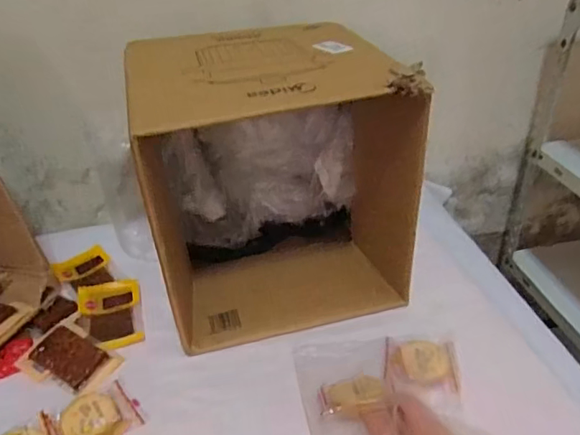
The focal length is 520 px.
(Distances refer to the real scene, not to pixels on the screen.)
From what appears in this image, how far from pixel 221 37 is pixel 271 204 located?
22.1cm

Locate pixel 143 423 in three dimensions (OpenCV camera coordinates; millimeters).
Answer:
(-138, 193, 484)

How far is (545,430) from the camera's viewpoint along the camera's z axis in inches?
18.37

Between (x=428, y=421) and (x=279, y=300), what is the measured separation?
0.234m

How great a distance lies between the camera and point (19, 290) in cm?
60.6

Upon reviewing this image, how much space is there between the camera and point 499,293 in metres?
0.628

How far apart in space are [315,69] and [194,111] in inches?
5.06

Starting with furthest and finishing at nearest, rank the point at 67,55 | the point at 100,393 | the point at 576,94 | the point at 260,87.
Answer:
the point at 576,94, the point at 67,55, the point at 100,393, the point at 260,87

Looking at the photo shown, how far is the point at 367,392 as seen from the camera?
1.550ft

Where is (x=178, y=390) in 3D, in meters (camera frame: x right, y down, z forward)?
(-0.111, 0.172, 0.511)

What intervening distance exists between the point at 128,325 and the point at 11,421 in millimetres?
143

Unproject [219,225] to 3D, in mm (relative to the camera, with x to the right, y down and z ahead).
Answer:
(-90, 10, 653)

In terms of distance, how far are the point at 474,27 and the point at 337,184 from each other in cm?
33.1

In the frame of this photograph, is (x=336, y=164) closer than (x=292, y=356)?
No

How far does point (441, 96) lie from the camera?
791 millimetres

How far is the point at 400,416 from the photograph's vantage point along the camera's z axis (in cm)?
43.3

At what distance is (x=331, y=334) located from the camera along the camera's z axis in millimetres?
565

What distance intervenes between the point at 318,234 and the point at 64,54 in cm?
40.2

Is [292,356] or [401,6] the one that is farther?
[401,6]

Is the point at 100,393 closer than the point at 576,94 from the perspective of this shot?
Yes

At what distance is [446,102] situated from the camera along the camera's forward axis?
2.607ft

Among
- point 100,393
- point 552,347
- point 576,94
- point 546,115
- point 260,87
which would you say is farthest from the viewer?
point 576,94

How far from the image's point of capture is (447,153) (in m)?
0.849
